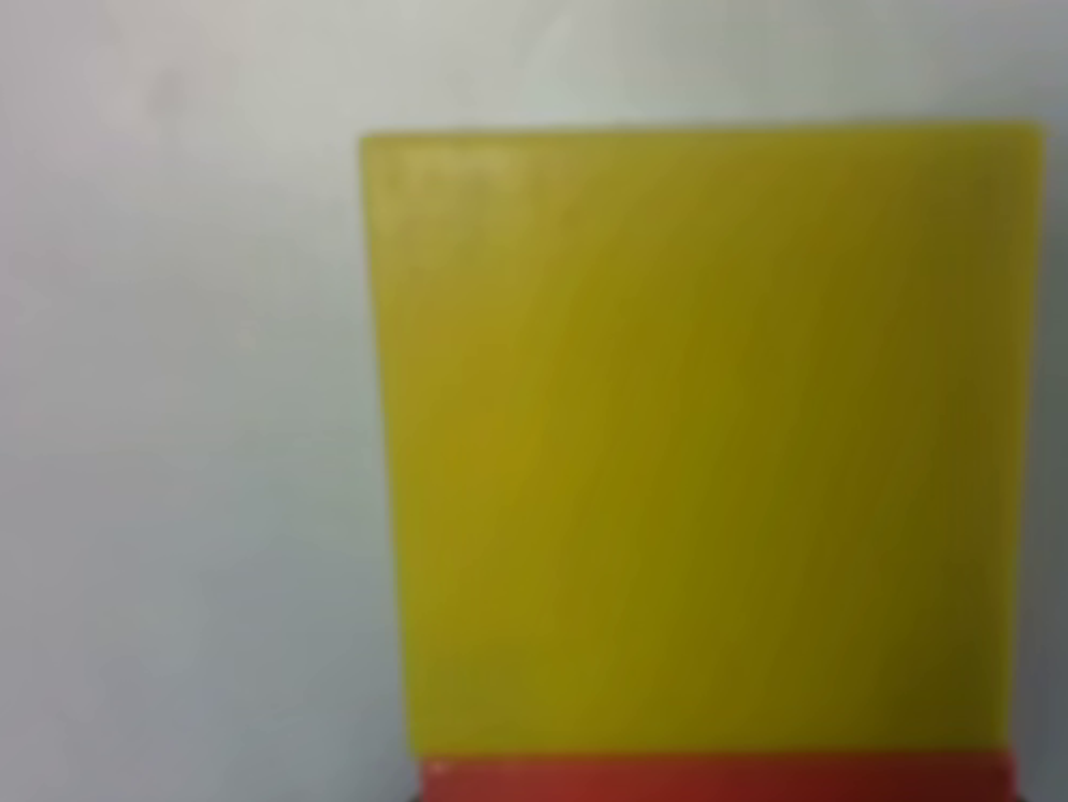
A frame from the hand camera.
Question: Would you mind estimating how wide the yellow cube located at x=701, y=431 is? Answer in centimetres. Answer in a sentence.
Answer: To grasp the yellow cube located at x=701, y=431, the gripper must open about 4.7 cm.

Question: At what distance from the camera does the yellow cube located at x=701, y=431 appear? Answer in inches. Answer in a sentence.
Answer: In this image, the depth of the yellow cube located at x=701, y=431 is roughly 3.8 in.

